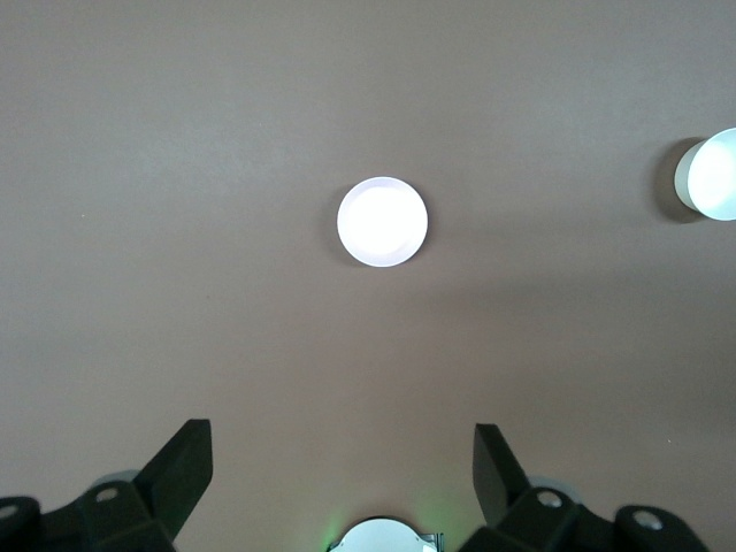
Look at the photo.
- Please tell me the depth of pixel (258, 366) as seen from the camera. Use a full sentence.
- Relative to the camera, pixel (258, 366) sits at a depth of 66.6cm.
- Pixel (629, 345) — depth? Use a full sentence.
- Pixel (629, 345) is at a depth of 66.1cm.
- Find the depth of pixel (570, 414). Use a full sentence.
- Measured from the camera, pixel (570, 414) is 68.0cm away.
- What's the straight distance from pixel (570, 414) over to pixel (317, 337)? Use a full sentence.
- The Euclidean distance from pixel (570, 414) to pixel (317, 337) measures 40.5cm.
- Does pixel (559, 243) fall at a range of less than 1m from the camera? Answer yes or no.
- yes
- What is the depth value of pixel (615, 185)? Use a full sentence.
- Pixel (615, 185) is at a depth of 62.3cm.
